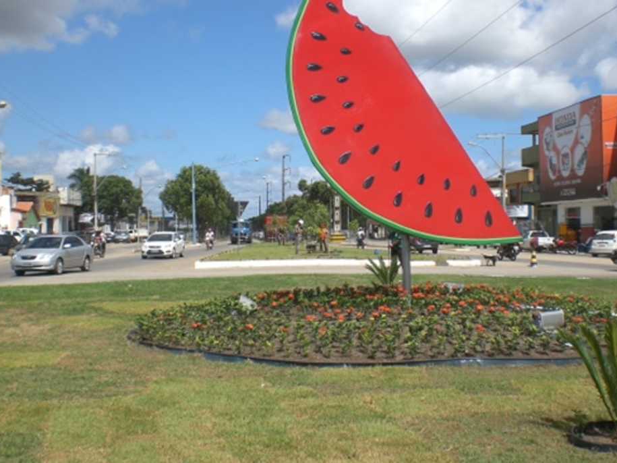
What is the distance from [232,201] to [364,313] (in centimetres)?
2875

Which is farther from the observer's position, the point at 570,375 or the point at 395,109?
the point at 395,109

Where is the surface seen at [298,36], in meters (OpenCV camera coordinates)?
(-0.15, -2.85, 10.87)

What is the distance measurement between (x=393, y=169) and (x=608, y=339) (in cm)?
607

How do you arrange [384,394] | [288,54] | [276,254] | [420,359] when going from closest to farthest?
1. [384,394]
2. [420,359]
3. [288,54]
4. [276,254]

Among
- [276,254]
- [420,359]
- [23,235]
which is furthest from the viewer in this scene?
[23,235]

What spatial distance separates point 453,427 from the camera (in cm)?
558

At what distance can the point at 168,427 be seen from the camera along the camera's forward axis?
18.6ft

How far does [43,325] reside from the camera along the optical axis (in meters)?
11.6

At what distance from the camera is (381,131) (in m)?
11.2

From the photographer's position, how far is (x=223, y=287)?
18.4m

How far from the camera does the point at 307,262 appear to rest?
1180 inches

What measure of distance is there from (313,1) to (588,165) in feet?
157

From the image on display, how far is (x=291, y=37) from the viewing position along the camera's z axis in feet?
35.5

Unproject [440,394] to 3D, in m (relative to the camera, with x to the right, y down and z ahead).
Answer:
(1.17, 1.44, 6.55)

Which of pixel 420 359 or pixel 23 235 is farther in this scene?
pixel 23 235

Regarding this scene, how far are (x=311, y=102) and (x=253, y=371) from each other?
4.65m

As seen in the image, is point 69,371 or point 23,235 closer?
point 69,371

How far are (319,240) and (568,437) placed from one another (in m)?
35.6

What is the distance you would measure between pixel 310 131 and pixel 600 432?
6.53 m

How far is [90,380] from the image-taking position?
7.43m

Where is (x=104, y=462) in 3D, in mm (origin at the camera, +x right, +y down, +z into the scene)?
(-1341, 1521, 4923)

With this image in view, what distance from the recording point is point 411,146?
445 inches
